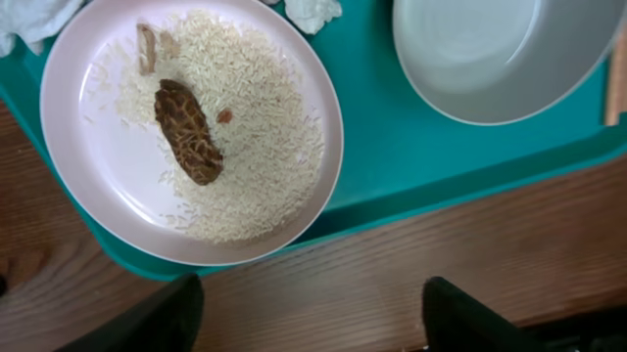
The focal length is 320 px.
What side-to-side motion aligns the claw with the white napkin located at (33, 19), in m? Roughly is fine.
Left by 0.16 m
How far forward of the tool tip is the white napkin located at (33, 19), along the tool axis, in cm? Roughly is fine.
13 cm
